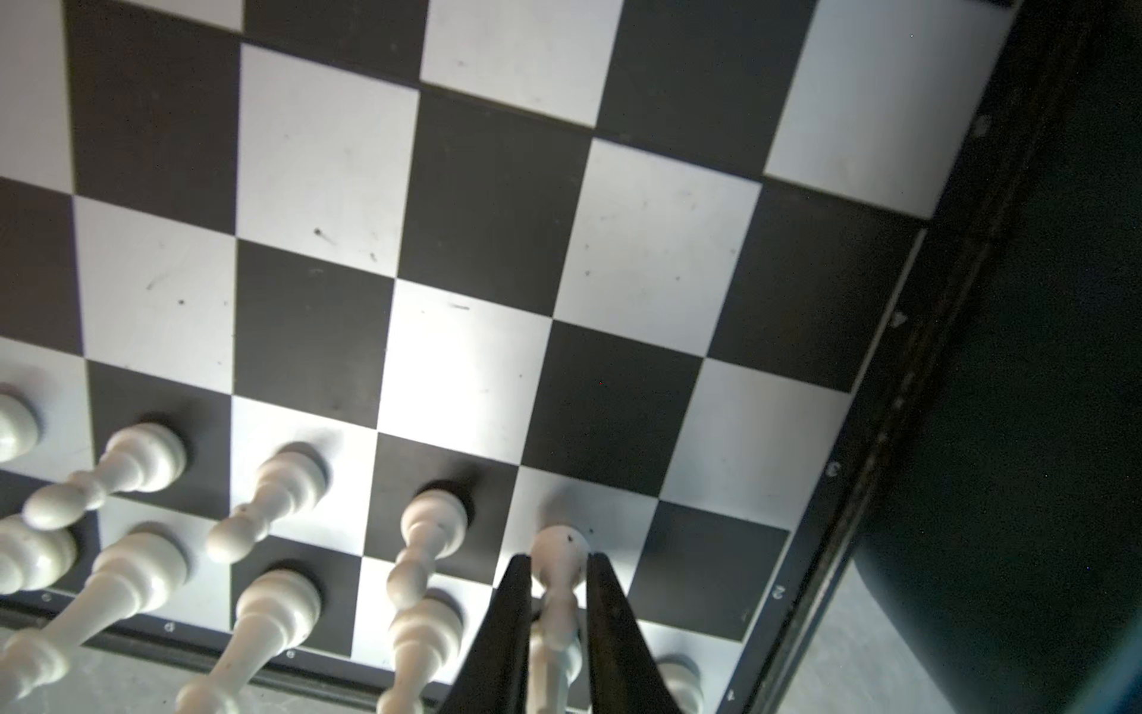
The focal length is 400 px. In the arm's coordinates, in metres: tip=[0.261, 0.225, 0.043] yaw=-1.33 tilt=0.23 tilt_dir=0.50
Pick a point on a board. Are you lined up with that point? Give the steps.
Board: pixel (505, 249)
Where the gripper would land: (553, 575)
Offset right in the picture ~ -0.011 m
Offset up in the picture ~ 0.070 m
Picture right, in the arm's axes = (cos(yaw), sin(yaw)) = (cos(-1.33), sin(-1.33)) = (0.238, -0.971)
Picture up, in the arm's axes = (-sin(yaw), cos(yaw)) = (0.971, 0.238)
Move = offset right * picture right + offset up * picture up = -0.011 * (0.238, -0.971) + 0.070 * (0.971, 0.238) = (0.065, 0.027) m
New position = tip + move = (0.261, 0.225) + (0.065, 0.027) = (0.326, 0.252) m
Distance to move = sqrt(0.065**2 + 0.027**2) = 0.070 m
Lined up (within 0.02 m)? 0.070 >= 0.02, so no
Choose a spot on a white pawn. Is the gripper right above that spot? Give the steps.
White pawn: pixel (291, 479)
Where the gripper would land: (553, 575)
Offset right in the picture ~ -0.062 m
Offset up in the picture ~ 0.020 m
Picture right, in the arm's axes = (cos(yaw), sin(yaw)) = (cos(-1.33), sin(-1.33)) = (0.238, -0.971)
Picture up, in the arm's axes = (-sin(yaw), cos(yaw)) = (0.971, 0.238)
Move = offset right * picture right + offset up * picture up = -0.062 * (0.238, -0.971) + 0.020 * (0.971, 0.238) = (0.005, 0.065) m
New position = tip + move = (0.261, 0.225) + (0.005, 0.065) = (0.266, 0.290) m
Distance to move = sqrt(0.005**2 + 0.065**2) = 0.065 m
Lined up (within 0.02 m)? 0.065 >= 0.02, so no
